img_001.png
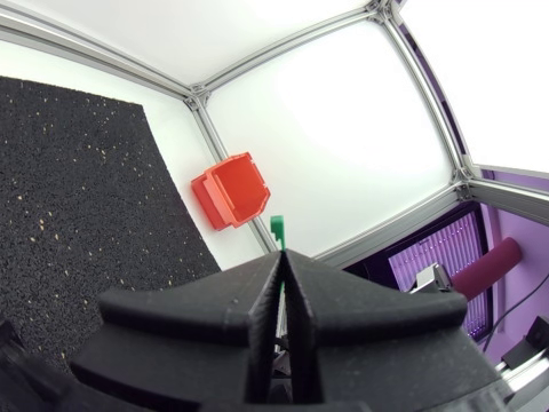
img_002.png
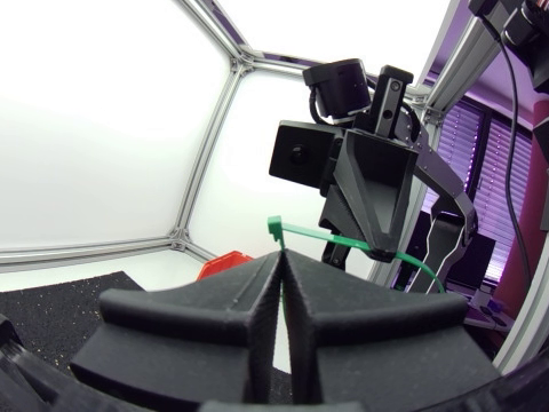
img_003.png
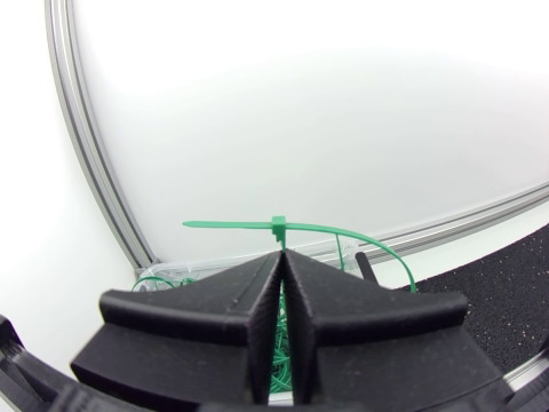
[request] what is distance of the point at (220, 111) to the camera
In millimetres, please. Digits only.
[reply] 371
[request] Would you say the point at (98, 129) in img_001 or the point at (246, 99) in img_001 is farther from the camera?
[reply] point at (246, 99) in img_001
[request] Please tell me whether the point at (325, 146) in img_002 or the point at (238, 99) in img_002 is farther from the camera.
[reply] point at (238, 99) in img_002
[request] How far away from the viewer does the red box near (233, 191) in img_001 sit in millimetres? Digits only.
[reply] 770
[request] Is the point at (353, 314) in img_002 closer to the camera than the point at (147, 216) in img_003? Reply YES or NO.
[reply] YES
